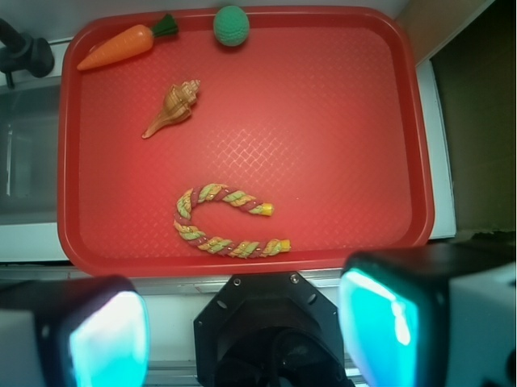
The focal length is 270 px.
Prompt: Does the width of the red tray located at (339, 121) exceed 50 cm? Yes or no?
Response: No.

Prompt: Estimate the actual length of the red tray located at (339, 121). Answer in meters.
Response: Approx. 0.396 m.

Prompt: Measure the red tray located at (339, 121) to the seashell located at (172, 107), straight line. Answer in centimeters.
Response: Approx. 18.0 cm.

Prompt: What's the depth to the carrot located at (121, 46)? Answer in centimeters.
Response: Approx. 27.9 cm.

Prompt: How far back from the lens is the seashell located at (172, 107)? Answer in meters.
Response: Approx. 0.267 m.

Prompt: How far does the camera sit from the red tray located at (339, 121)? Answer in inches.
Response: Approx. 11.5 in.

